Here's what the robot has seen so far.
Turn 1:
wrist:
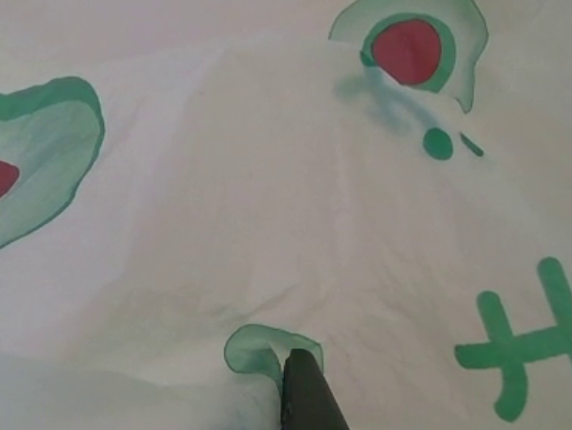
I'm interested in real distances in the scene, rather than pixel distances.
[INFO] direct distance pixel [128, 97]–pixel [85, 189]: 4.2 centimeters.
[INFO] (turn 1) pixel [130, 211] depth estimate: 22.7 centimeters.
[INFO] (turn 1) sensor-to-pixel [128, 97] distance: 24.4 centimeters.
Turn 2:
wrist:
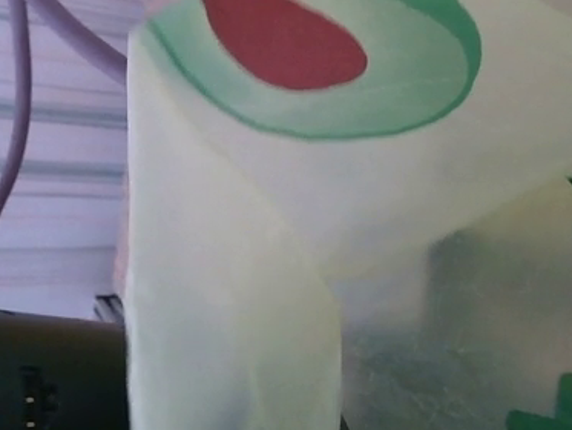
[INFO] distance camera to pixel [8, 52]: 68.2 centimeters.
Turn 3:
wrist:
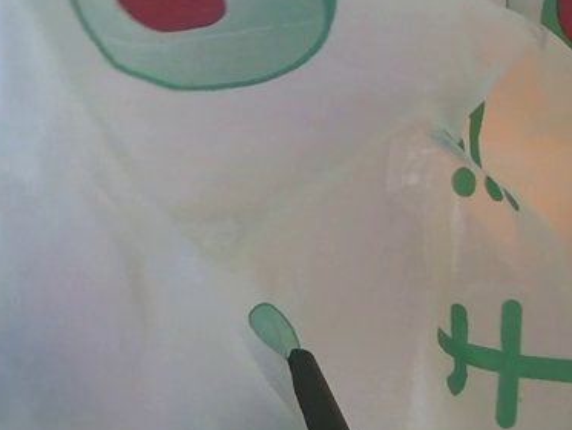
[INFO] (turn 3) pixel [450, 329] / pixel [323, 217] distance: 7.0 centimeters.
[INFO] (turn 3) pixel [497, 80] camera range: 22.8 centimeters.
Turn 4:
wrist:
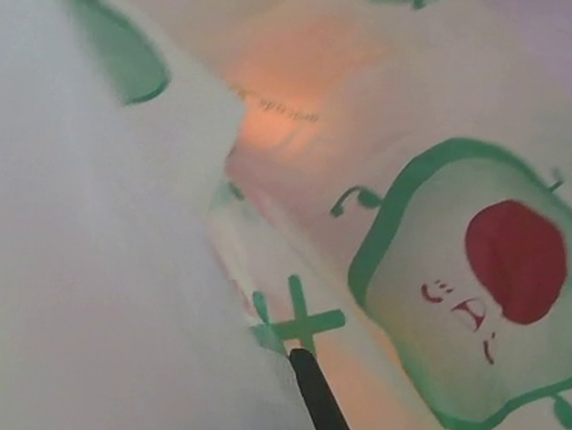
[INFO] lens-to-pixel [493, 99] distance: 21.9 centimeters.
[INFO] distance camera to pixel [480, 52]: 22.4 centimeters.
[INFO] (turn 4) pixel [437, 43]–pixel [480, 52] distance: 1.7 centimeters.
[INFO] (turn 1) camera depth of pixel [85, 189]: 23.3 centimeters.
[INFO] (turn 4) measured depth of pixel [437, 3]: 23.2 centimeters.
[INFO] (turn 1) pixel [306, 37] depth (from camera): 24.3 centimeters.
